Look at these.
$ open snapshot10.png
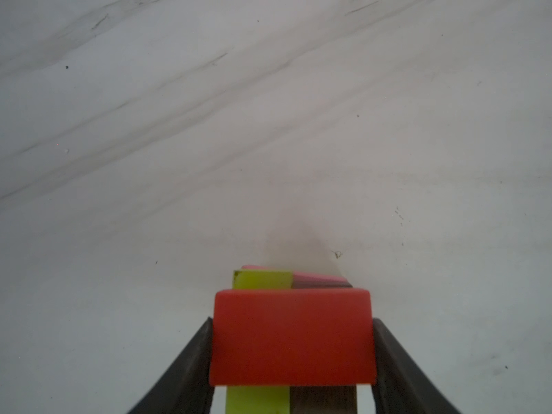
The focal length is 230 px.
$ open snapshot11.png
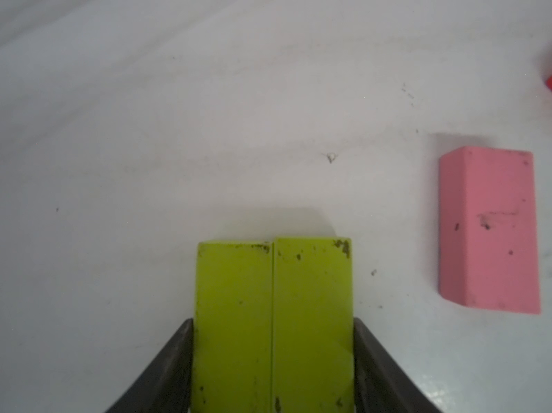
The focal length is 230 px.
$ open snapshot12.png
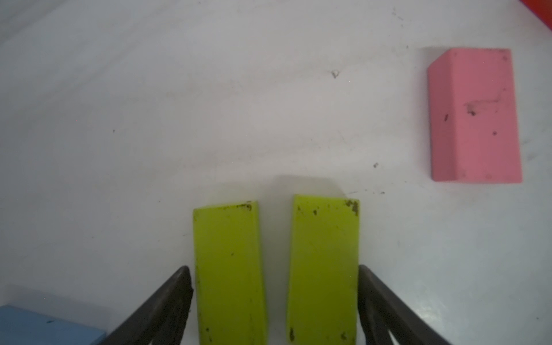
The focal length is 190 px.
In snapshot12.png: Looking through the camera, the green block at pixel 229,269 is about 89 millimetres away.
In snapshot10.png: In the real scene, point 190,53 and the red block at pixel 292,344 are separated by 227 millimetres, point to point.
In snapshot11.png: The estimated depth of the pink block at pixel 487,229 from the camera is 92 millimetres.
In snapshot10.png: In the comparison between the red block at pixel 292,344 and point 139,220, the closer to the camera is the red block at pixel 292,344.
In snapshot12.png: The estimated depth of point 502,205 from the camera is 99 millimetres.
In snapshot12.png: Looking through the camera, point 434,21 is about 110 millimetres away.
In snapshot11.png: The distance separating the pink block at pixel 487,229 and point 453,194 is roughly 17 millimetres.
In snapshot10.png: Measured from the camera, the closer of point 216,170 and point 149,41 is point 216,170.
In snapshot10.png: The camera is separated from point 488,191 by 144 millimetres.
